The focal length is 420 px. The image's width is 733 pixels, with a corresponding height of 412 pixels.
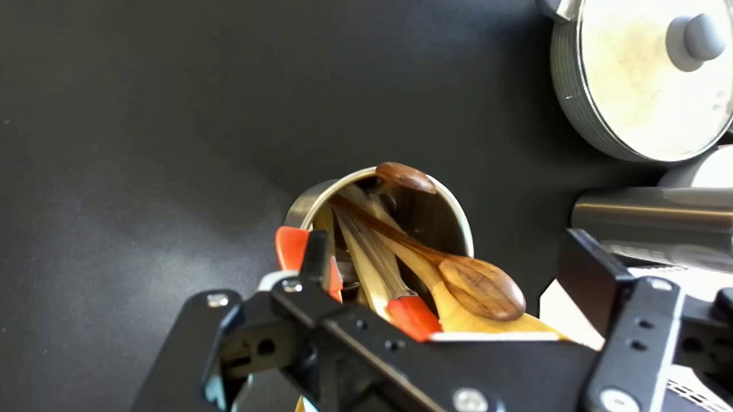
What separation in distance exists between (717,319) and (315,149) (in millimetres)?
391

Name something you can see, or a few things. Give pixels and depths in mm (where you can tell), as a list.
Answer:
- lidded pan [635, 80]: 511 mm
- steel bottle [658, 225]: 453 mm
- brown wooden spoon [484, 288]: 306 mm
- red spatula [292, 247]

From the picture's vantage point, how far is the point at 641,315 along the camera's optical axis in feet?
0.314

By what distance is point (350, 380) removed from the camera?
98 millimetres

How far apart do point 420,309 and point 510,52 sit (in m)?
0.370

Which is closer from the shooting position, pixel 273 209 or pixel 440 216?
pixel 440 216

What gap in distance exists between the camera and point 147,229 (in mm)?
413

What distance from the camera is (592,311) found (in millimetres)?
136

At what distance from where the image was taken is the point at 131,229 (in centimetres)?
40.9

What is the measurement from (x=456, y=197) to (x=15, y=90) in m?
0.455

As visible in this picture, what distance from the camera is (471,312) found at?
310mm

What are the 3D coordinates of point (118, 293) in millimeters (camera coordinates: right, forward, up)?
(-243, 407, -84)

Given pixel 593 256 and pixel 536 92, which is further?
pixel 536 92

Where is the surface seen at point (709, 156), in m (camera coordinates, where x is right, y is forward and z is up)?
(0.427, 0.529, 0.063)

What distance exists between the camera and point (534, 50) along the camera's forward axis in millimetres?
542

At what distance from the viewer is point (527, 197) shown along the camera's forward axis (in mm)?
542

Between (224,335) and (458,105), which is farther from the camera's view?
(458,105)

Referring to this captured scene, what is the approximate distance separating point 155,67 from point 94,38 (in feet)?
0.184
